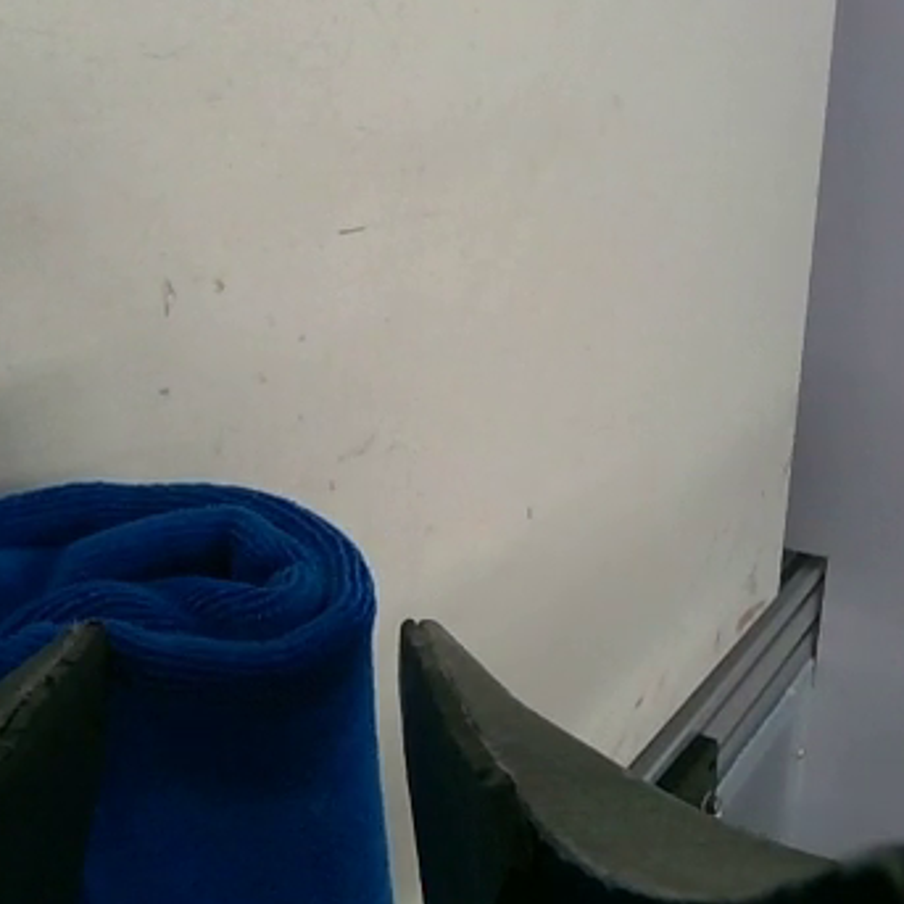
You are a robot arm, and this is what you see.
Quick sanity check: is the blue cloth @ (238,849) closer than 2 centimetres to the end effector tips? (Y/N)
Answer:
N
